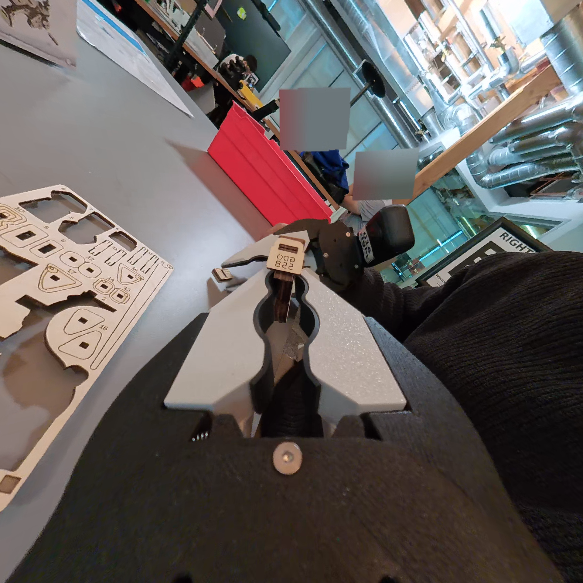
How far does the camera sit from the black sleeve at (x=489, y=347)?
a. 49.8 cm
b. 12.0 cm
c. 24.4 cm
c
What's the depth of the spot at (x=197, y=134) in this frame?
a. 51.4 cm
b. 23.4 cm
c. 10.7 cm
a
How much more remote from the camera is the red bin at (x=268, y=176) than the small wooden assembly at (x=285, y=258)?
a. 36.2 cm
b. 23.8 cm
a
